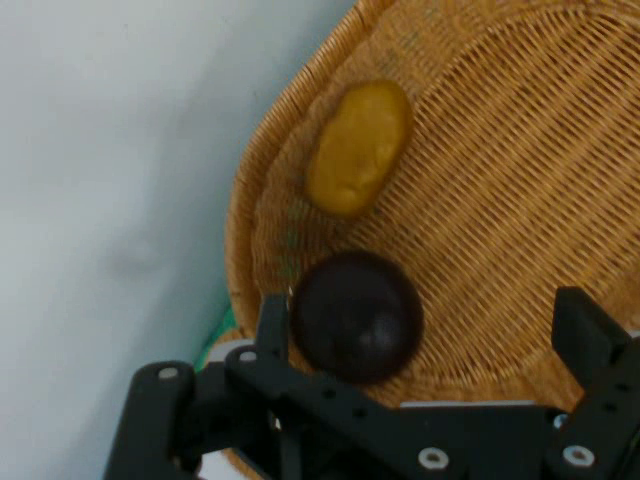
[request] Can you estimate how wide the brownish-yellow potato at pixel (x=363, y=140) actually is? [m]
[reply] approx. 0.048 m
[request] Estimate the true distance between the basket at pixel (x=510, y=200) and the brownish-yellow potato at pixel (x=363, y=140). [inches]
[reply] approx. 4.1 in
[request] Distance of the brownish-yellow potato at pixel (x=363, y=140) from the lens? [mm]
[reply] approx. 369 mm
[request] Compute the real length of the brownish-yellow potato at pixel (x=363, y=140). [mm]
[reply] approx. 90 mm
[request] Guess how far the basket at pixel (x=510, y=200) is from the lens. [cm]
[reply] approx. 38.9 cm
